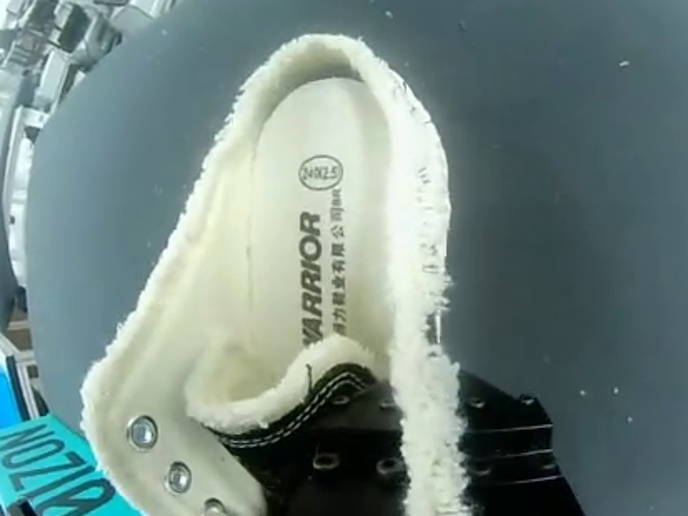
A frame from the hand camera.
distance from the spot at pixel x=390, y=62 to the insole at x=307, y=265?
9.5 cm

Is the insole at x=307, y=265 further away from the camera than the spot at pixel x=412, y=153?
yes

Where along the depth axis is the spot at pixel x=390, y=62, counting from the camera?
13.6 cm

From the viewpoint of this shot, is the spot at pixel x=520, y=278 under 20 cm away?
yes

